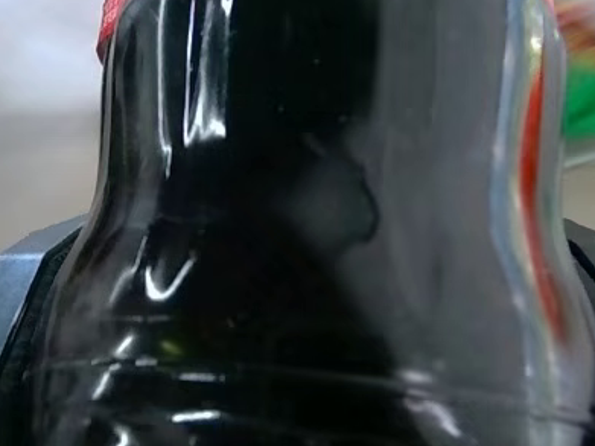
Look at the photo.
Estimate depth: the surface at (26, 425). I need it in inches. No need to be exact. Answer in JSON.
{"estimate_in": 2}
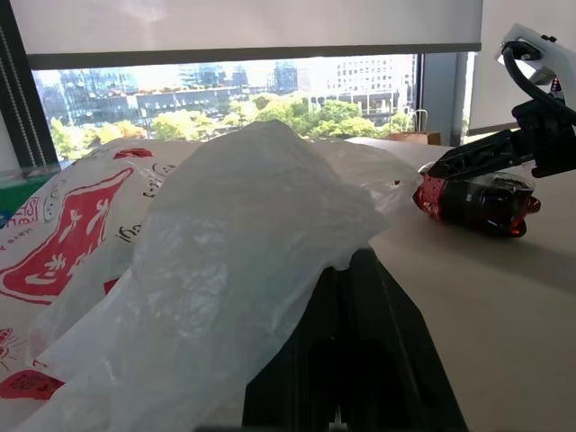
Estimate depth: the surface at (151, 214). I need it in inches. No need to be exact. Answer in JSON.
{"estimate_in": 3}
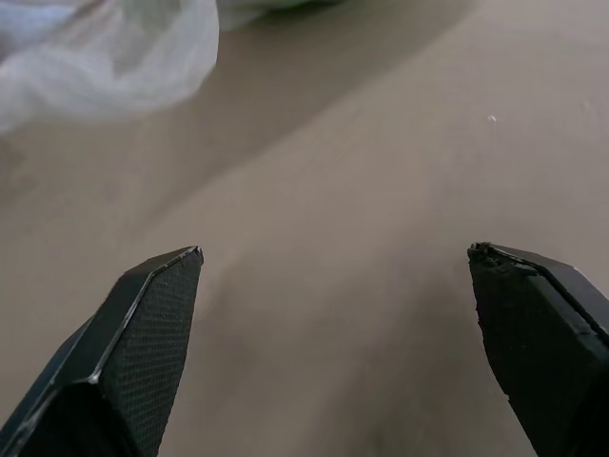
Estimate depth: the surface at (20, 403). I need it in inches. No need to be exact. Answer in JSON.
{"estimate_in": 2}
